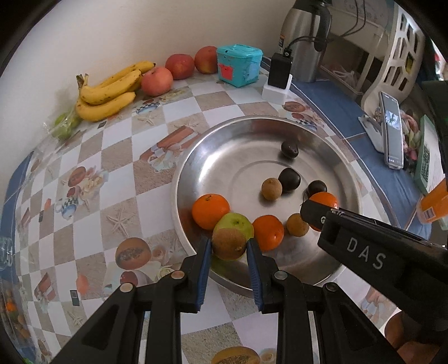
Q: To grasp the small brown kiwi at (271, 187), what opening width is needed?
A: 1.0 inches.
Q: depth check: the steel bowl at (231, 161) vs the green apple at (232, 220), which is farther
A: The steel bowl.
Q: How far away does the small brown kiwi at (271, 187) sit from the point where this was shot?
A: 7.6 inches.
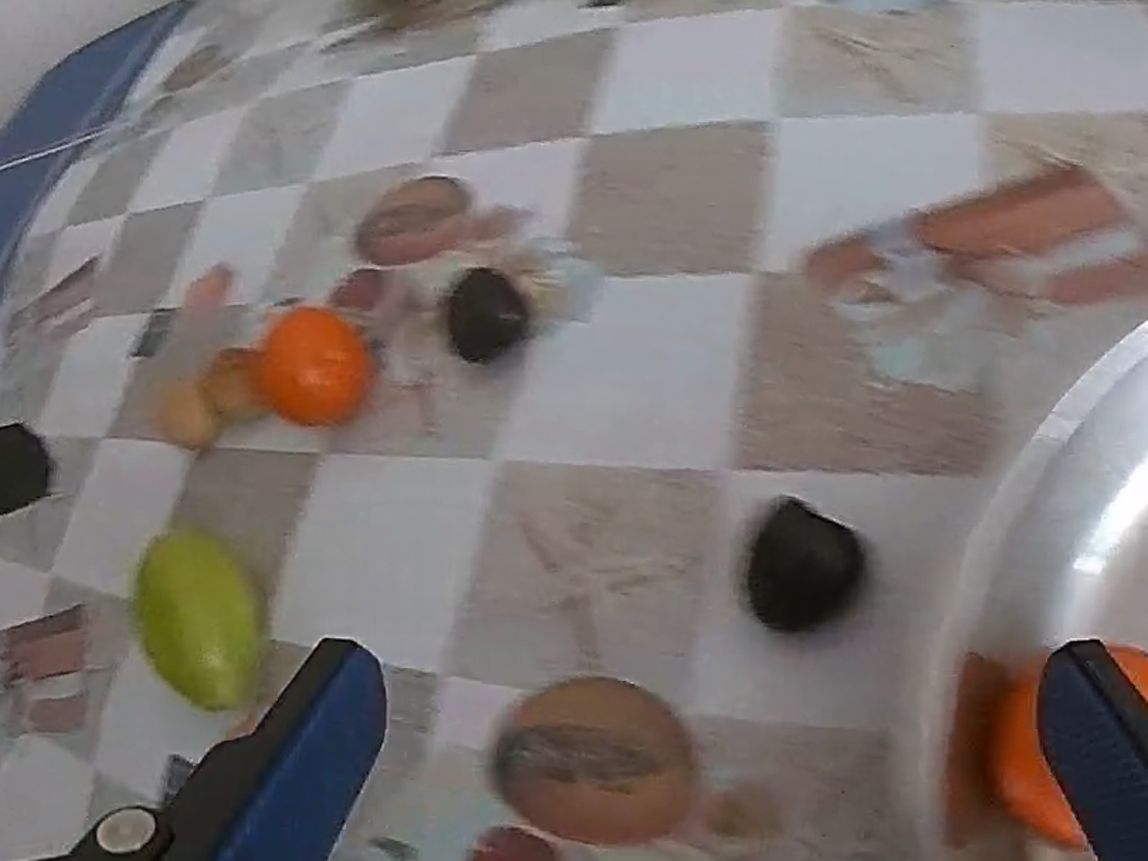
Q: To grasp the dark fruit at (807, 565), what opening width is needed?
A: 1.0 inches.
Q: How far away does the dark fruit at (807, 565) sit from the point where this was shot?
A: 7.1 inches.
